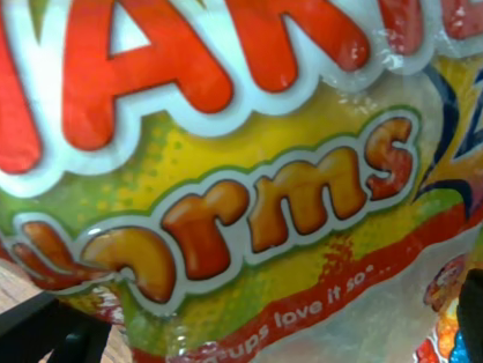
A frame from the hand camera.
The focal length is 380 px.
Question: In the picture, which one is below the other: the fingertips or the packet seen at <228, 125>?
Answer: the fingertips

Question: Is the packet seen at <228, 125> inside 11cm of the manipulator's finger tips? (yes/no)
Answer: yes

